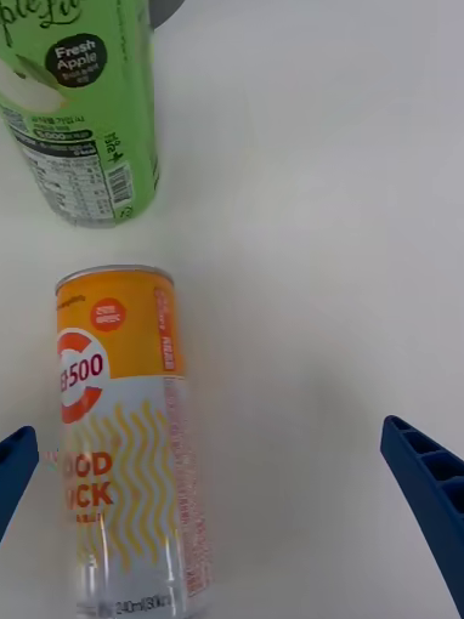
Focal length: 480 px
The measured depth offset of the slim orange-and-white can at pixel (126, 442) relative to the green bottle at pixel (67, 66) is 3 centimeters.
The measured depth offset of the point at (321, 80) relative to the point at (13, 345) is 6 centimeters.
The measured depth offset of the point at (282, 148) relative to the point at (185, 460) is 9 centimeters.
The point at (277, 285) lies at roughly 25 centimeters from the camera.
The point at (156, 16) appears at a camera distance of 28 centimeters.
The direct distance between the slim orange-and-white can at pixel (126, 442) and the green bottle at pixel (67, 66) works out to 13 centimeters.
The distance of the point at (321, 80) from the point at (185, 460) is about 24 centimeters.
